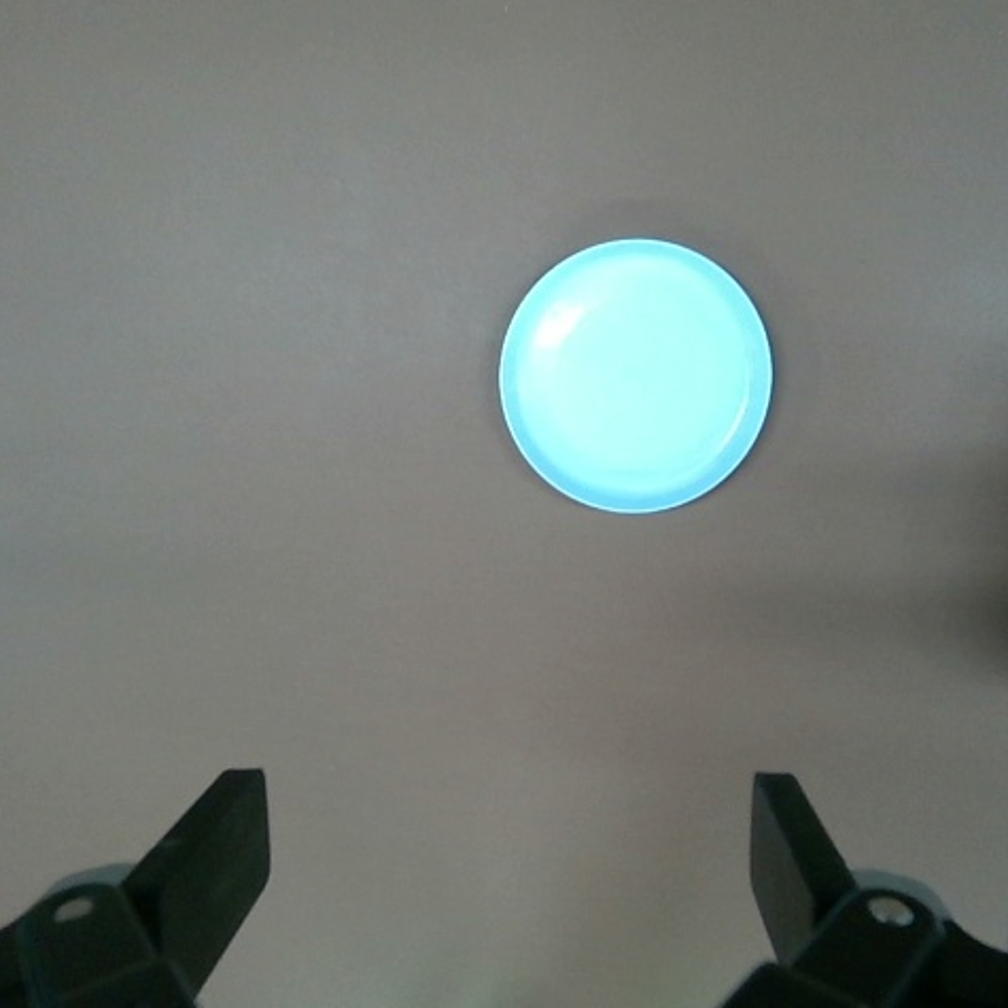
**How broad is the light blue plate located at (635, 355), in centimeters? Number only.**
18.5

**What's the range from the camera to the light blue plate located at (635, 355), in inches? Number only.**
22.5

